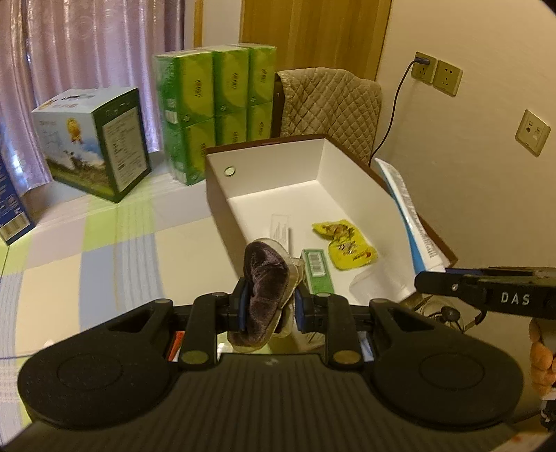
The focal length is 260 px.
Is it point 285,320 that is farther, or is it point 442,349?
point 285,320

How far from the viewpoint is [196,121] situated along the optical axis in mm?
443

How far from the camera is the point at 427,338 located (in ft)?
0.198

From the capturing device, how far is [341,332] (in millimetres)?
73

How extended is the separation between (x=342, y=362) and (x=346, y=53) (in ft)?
2.744

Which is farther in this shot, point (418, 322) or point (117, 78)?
point (117, 78)

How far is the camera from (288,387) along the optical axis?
0.050 metres

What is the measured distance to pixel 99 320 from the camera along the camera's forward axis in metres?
0.293

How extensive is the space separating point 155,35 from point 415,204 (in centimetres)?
136.5

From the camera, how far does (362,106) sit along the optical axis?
0.751m

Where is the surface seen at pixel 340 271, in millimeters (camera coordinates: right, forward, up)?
(109, 398, -80)

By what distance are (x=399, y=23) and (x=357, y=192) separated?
660mm

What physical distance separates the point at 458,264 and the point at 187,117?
2.879ft

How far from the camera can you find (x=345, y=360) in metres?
0.058

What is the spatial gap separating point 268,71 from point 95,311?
0.558 metres

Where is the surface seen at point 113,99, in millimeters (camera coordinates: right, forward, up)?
(-279, 359, 213)

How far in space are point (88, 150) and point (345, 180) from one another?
1.608 feet

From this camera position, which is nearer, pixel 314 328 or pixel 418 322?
pixel 418 322

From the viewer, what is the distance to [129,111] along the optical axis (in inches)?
16.14

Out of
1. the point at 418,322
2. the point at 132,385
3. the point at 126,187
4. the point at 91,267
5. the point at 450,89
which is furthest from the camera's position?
the point at 450,89

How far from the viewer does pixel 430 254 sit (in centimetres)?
18.4

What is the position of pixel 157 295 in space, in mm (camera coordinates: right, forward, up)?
(-165, 341, -109)

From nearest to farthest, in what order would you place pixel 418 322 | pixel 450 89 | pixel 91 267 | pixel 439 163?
1. pixel 418 322
2. pixel 91 267
3. pixel 450 89
4. pixel 439 163
